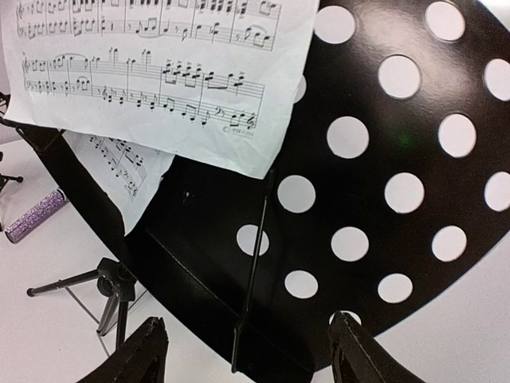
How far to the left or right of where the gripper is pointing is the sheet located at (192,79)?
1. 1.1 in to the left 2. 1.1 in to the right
1.
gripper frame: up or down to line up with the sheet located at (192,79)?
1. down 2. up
2.
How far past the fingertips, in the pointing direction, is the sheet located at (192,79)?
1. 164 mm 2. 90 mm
2.
